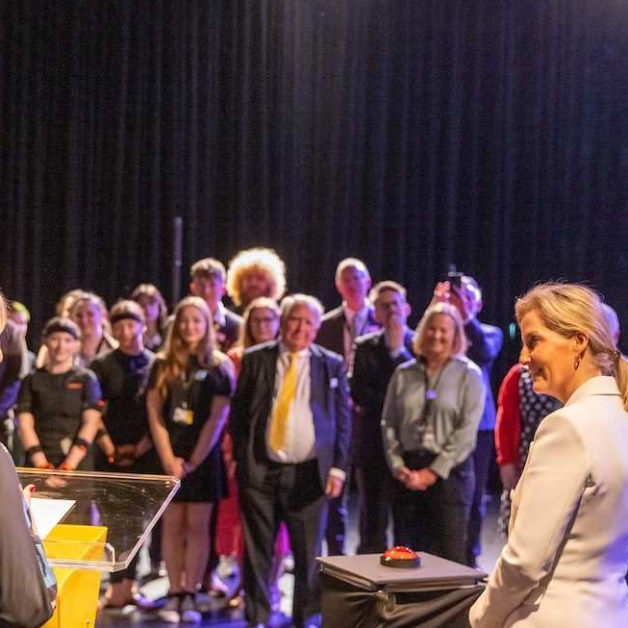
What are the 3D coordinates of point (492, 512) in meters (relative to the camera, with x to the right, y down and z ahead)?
(1.42, 1.57, 7.94)

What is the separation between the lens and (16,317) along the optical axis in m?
5.87

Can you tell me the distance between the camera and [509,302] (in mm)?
8971

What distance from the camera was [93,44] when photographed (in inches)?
335

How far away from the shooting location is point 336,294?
29.8ft

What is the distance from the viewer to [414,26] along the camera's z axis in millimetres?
8899

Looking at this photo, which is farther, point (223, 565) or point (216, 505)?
point (223, 565)

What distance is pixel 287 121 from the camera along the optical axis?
8.95 m

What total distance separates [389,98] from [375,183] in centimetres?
76

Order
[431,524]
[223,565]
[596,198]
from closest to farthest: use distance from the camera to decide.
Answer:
[431,524] < [223,565] < [596,198]

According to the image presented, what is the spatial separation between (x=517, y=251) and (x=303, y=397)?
488 centimetres

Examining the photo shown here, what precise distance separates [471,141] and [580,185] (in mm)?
1031

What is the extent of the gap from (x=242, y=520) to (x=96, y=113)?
5011mm

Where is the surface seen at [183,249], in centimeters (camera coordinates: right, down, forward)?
(-116, -57, 887)

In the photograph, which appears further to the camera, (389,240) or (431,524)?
(389,240)

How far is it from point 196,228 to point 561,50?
141 inches

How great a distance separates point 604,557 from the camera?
1.95 metres

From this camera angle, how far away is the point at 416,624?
2939mm

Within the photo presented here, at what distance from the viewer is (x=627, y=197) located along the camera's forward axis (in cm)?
875

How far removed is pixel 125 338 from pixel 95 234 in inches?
148

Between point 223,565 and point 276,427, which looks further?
point 223,565

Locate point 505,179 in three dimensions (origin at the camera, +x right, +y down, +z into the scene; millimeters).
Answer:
(1708, -1201, 8976)

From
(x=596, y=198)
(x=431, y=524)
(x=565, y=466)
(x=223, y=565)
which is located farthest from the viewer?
(x=596, y=198)
